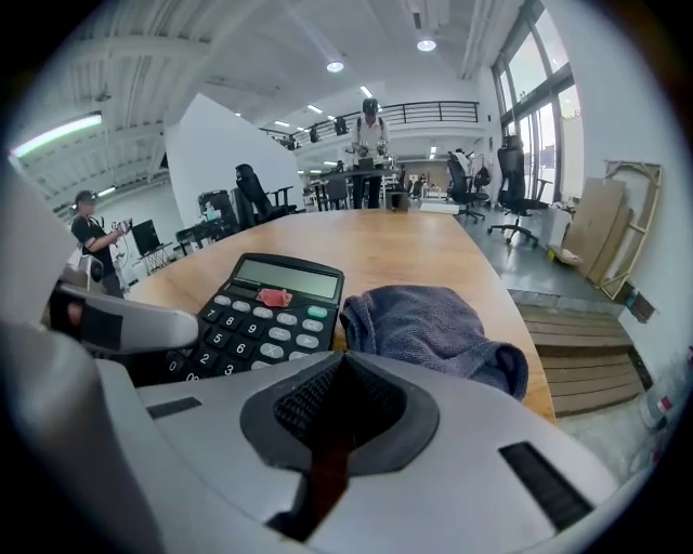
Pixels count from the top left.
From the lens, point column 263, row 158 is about 353.9 centimetres away.
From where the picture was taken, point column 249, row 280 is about 14.7 centimetres away.
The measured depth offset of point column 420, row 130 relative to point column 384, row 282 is 387.2 centimetres.
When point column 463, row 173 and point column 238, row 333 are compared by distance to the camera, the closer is point column 238, row 333.
